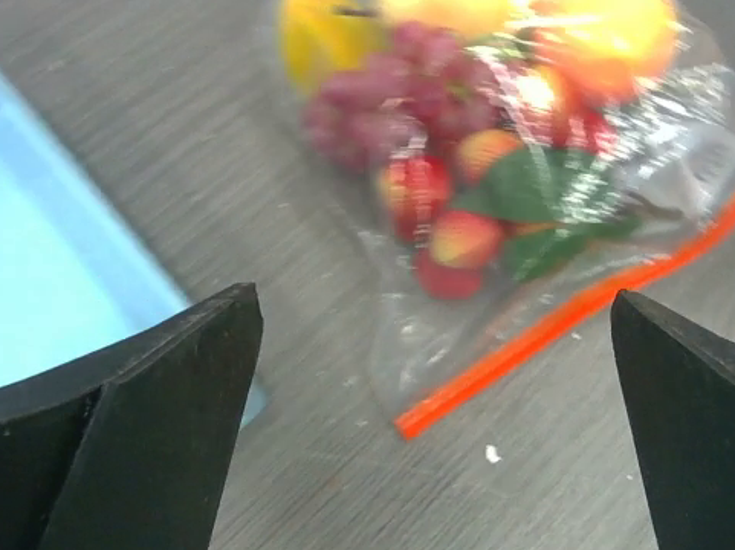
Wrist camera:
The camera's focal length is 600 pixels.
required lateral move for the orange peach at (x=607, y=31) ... right
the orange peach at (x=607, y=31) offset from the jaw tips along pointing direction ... 16.8cm
